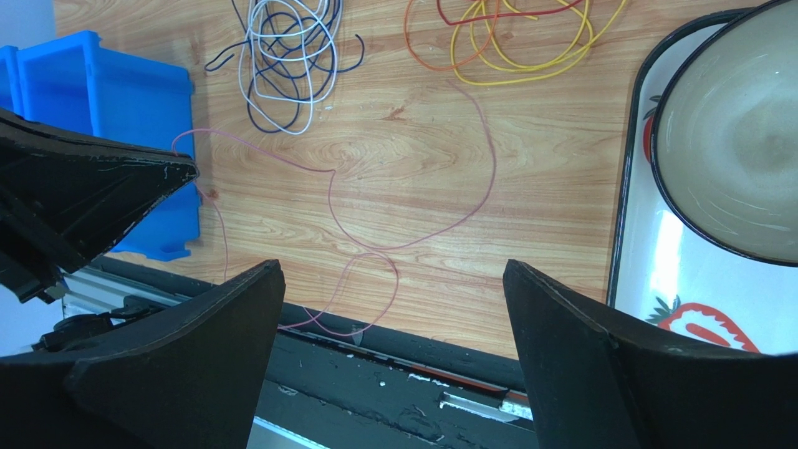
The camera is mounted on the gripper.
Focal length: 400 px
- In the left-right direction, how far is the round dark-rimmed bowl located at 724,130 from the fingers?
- That's 0.201 m right.
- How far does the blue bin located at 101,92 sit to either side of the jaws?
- 0.288 m left, approximately.
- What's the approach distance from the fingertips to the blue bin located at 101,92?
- 0.265 m.
